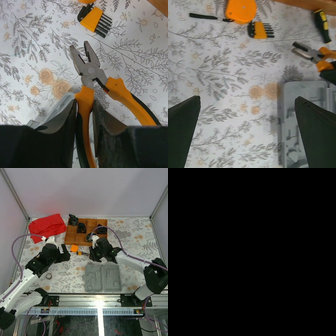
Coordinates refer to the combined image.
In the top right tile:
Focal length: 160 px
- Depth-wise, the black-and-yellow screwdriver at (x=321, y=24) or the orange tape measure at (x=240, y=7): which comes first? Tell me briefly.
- The orange tape measure, it seems.
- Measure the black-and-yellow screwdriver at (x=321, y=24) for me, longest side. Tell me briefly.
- Somewhere around 82 mm.
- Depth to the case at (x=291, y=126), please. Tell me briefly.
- I'd say 358 mm.
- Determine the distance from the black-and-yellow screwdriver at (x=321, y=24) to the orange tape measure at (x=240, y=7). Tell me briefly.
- About 202 mm, straight-line.
